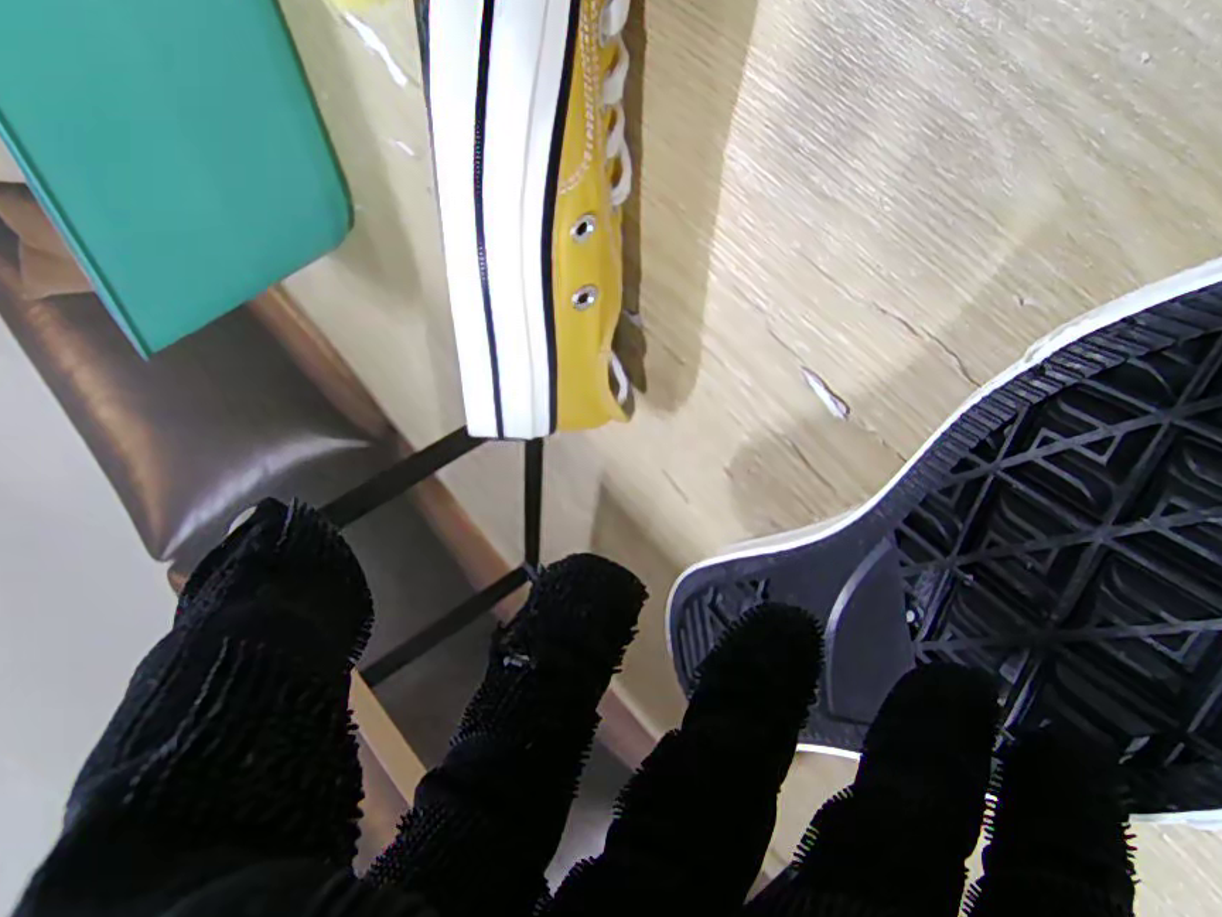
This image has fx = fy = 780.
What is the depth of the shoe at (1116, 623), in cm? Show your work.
True size ≈ 7.9 cm
Opposite edges: (1062, 329), (1152, 818)
Size in the image = √((1152 - 1062)² + (818 - 329)²) = 497 px
Distance = focal length × true size / size in the image = 780 × 7.9 / 497 = 12.4 cm
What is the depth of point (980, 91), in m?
0.15
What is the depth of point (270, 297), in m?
0.65
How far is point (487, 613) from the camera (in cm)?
56.1
